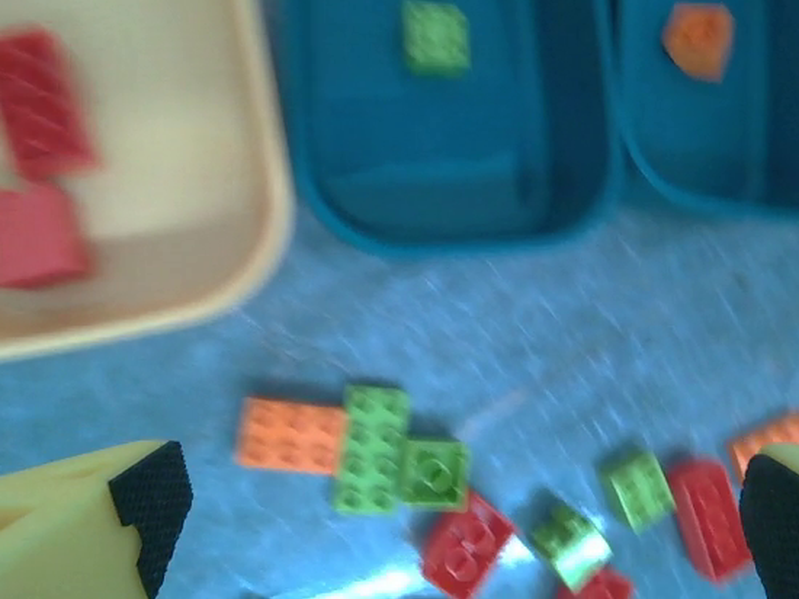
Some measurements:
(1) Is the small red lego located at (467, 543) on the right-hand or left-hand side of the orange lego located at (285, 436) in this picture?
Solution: right
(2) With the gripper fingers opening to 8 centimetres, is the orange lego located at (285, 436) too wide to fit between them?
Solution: no
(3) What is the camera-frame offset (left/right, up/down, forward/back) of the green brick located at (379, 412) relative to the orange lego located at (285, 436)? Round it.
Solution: 4 centimetres to the right, 1 centimetre up and 2 centimetres forward
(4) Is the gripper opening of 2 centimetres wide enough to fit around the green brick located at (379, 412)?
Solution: no
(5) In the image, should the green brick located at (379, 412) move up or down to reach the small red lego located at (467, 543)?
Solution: down
